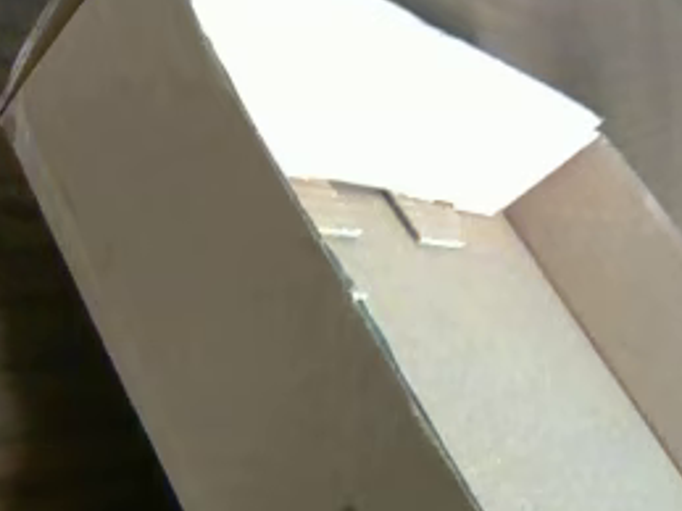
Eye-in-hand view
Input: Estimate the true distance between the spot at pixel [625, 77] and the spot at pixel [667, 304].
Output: 238 millimeters.
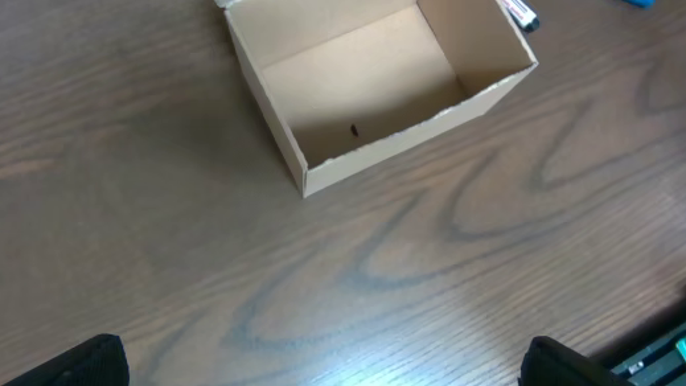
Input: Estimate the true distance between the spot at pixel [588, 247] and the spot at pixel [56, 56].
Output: 527 millimeters.
